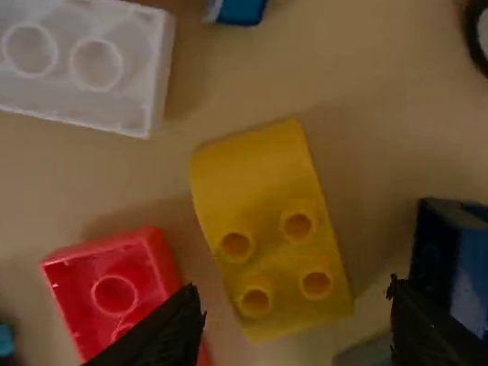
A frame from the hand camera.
If motion from the white block at 78,54's position to the yellow block at 270,225's position continued one more equal step, would it end up to the left or right of the yellow block at 270,225?
right
As a shutter curtain closes across the frame starting from the right, which is hidden last, the yellow block at 270,225 or the white block at 78,54?
the white block
